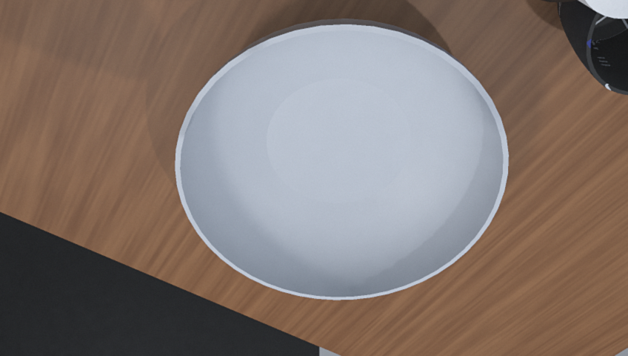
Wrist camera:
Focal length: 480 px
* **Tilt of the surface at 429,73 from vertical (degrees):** 51
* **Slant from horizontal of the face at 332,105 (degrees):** 0
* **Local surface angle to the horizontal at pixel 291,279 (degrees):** 81
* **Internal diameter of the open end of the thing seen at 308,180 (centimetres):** 16.5
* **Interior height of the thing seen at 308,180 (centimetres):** 4.3
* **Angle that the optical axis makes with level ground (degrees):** 55
